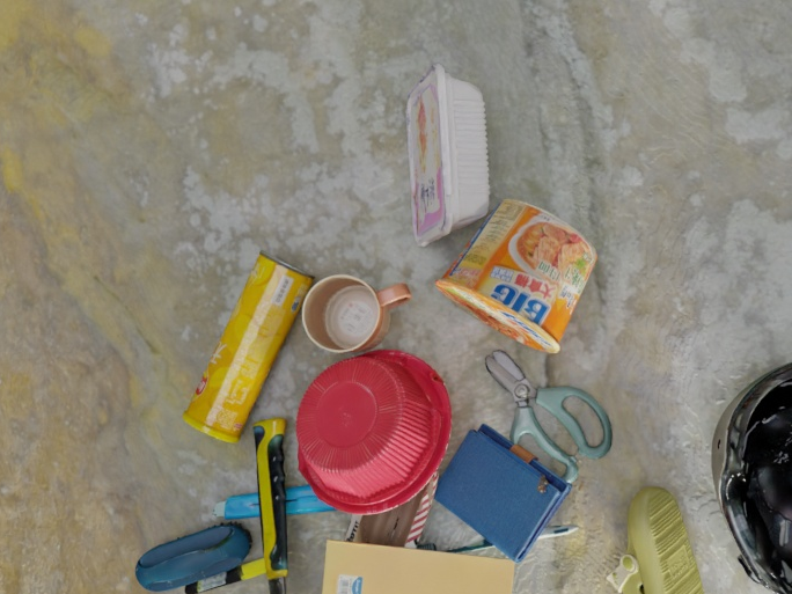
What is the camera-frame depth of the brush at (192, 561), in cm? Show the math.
Edges: (136, 577), (250, 538)
Real size across the line of sight: about 14.0 cm
Size in the image = sqrt((250 - 136)^2 + (577 - 538)^2) = 120 px
Focal length: about 1060 px
Depth = focal length * real size / size in the image = 1060 * 14.0 / 120 = 123.7 cm
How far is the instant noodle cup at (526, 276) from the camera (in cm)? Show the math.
Edges: (445, 273), (560, 349)
Real size across the line of sight: about 14.6 cm
Size in the image = sqrt((560 - 445)^2 + (349 - 273)^2) = 138 px
Depth = focal length * real size / size in the image = 1060 * 14.6 / 138 = 112.1 cm
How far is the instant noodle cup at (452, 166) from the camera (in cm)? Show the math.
Edges: (438, 64), (447, 234)
Real size across the line of sight: about 18.3 cm
Size in the image = sqrt((447 - 438)^2 + (234 - 64)^2) = 170 px
Depth = focal length * real size / size in the image = 1060 * 18.3 / 170 = 114.1 cm
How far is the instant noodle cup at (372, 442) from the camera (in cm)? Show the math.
Edges: (373, 350), (372, 514)
Real size across the line of sight: about 17.9 cm
Size in the image = sqrt((373 - 372)^2 + (514 - 350)^2) = 164 px
Depth = focal length * real size / size in the image = 1060 * 17.9 / 164 = 115.7 cm
